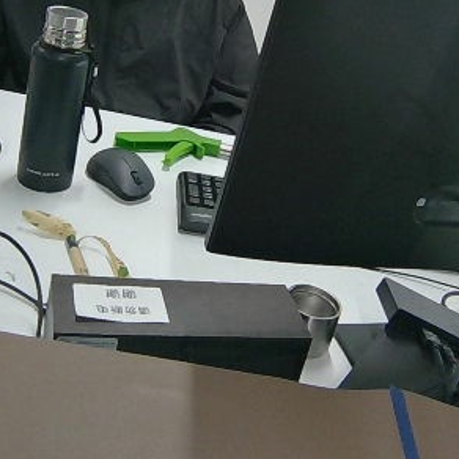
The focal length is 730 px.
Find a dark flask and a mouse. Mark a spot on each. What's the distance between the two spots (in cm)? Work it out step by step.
Dark flask: pixel (60, 57), depth ≈ 84.5 cm
Mouse: pixel (115, 170), depth ≈ 94.8 cm
Gap in the image plane ≈ 14.6 cm
Depth gap = 94.8 - 84.5 = 10.3 cm
Distance = √(gap in the image plane² + depth gap²) = √(14.6² + 10.3²) = 17.9 cm
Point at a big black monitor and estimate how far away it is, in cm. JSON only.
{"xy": [440, 25], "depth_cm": 54.7}
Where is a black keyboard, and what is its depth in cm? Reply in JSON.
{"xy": [200, 189], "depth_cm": 96.4}
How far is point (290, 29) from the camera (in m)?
0.523
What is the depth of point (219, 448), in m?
0.461
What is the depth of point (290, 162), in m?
0.579
